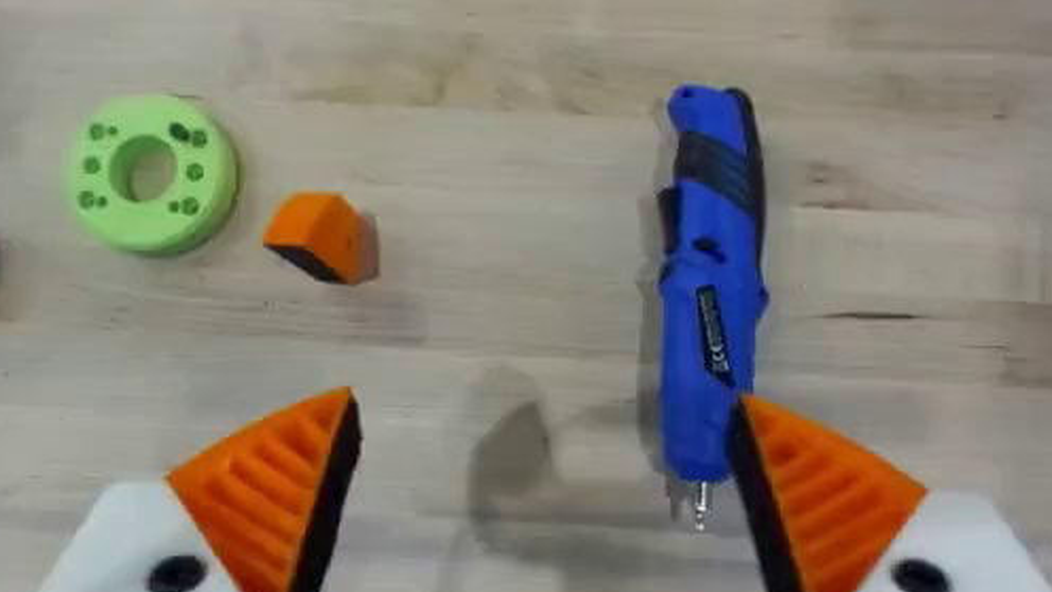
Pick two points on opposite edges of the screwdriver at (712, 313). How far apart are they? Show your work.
True size ≈ 20.1 cm
Endpoints: (709, 87), (715, 482)
Size in pixels = √((715 − 709)² + (482 − 87)²) = 395 px
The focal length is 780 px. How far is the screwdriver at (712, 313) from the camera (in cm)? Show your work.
Distance = focal length × true size ÷ size in pixels = 780 × 20.1 ÷ 395 = 39.7 cm
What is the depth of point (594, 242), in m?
0.428
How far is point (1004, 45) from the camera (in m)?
0.430
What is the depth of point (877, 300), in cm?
41.9
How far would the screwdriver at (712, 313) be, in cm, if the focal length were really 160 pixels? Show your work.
Distance = focal length × true size ÷ size in pixels = 160 × 20.1 ÷ 395 = 8.1 cm
